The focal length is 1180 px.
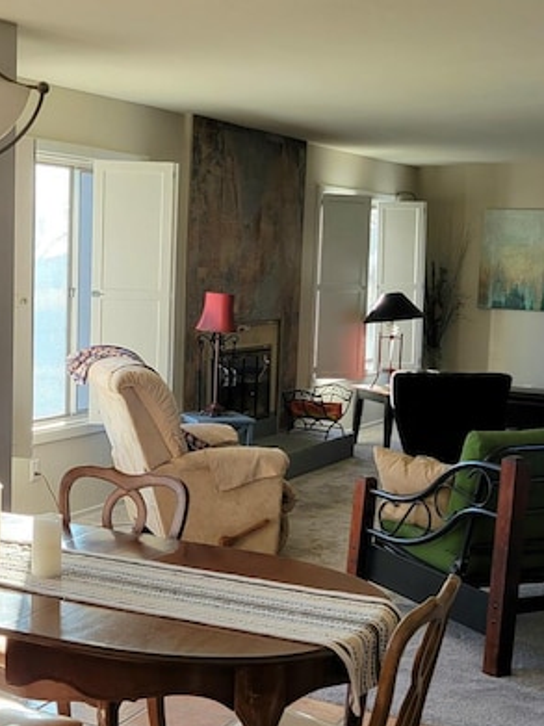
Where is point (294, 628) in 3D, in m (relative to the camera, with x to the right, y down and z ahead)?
(0.05, 0.57, 2.51)

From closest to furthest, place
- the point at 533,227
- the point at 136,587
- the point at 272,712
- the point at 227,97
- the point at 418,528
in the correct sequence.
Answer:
the point at 272,712 → the point at 136,587 → the point at 418,528 → the point at 227,97 → the point at 533,227

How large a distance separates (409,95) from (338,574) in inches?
165

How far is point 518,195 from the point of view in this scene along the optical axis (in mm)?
10519

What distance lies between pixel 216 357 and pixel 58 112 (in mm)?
2050

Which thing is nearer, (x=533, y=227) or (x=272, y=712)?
(x=272, y=712)

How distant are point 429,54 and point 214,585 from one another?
3289 millimetres

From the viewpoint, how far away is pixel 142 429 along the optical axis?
5.31m

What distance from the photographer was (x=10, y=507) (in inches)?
195

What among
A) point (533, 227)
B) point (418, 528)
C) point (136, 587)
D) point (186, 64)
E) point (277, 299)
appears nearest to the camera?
point (136, 587)

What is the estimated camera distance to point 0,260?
4.75 metres

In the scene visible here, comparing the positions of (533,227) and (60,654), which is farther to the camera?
(533,227)

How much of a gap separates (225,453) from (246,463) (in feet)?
0.35

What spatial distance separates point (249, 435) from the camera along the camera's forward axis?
284 inches

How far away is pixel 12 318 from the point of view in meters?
4.82

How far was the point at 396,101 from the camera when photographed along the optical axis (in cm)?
688

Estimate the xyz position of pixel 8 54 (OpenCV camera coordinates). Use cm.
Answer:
(-105, -123, 476)

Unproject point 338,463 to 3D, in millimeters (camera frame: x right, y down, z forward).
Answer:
(501, 762, 8971)

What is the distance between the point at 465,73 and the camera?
19.3ft

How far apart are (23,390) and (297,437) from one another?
305 cm

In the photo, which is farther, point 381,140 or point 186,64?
point 381,140

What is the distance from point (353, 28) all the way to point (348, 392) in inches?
209

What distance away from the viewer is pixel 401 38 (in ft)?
16.4
